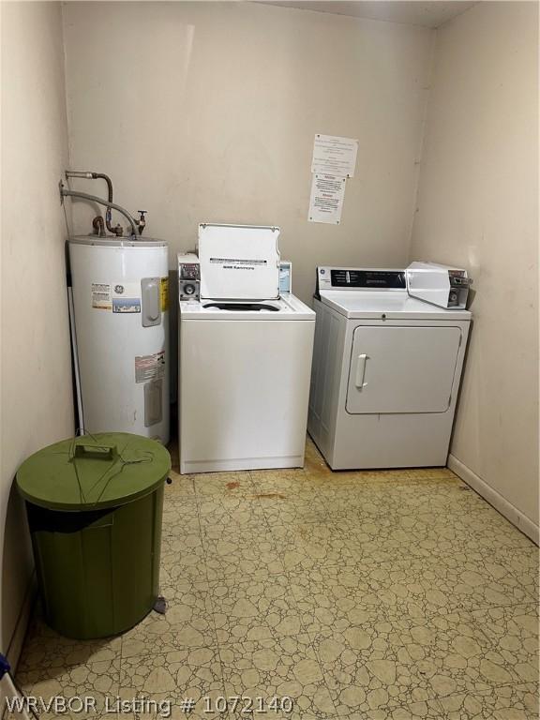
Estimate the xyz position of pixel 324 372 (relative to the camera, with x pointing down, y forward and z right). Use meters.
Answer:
(0.07, 2.68, 0.32)

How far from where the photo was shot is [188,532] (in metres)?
2.02

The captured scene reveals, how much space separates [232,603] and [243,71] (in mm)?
2702

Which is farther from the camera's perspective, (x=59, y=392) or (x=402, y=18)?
(x=402, y=18)

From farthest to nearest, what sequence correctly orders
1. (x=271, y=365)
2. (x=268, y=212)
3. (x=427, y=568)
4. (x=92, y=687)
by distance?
(x=268, y=212), (x=271, y=365), (x=427, y=568), (x=92, y=687)

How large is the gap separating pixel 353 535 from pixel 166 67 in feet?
8.61

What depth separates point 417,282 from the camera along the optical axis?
2.78 meters

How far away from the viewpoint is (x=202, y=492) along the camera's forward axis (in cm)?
231

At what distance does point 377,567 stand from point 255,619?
22.0 inches

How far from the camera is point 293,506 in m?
2.24

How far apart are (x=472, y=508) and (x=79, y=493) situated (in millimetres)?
1869

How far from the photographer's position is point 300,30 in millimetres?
2643

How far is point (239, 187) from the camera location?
2.83m

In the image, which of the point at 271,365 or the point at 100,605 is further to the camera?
the point at 271,365

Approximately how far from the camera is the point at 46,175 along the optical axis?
1913 mm

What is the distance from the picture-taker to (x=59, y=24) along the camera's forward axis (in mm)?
2314

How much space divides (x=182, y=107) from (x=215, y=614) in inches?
100

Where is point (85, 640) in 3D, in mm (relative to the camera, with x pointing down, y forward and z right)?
(900, 1484, -590)

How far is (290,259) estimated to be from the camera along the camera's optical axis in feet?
9.87

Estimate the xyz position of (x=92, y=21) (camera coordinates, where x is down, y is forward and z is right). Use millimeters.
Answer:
(-1768, 2416, -927)

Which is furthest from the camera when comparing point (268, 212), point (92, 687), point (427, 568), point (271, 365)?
point (268, 212)

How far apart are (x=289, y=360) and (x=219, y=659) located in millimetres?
1351

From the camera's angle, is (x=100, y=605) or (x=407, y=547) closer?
(x=100, y=605)
